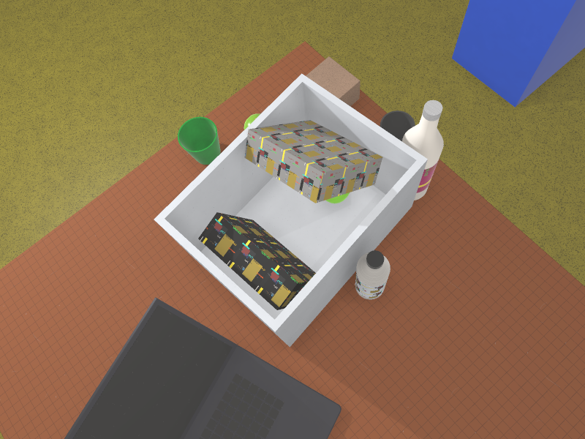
What's the z-distance of the box near (257, 258) from the camera? -> 86.2 centimetres
Estimate depth: the bottle near (371, 274). -> 84.6 centimetres
I'm wondering how far the box near (257, 258) is from the bottle near (371, 274). -> 20.6 centimetres
Is the spot at (475, 137) farther from the camera than the cup near (199, 139)? Yes or no? -> yes
What depth does the camera see the spot at (463, 161) at? -> 210.0 centimetres
Distance from the spot at (475, 137) to the cup near (199, 139)? -> 144.2 centimetres
Is the spot at (328, 83) farther from the camera than the spot at (36, 142), or is it the other way around? -> the spot at (36, 142)
Range to the spot at (210, 400)? -> 93.9 centimetres
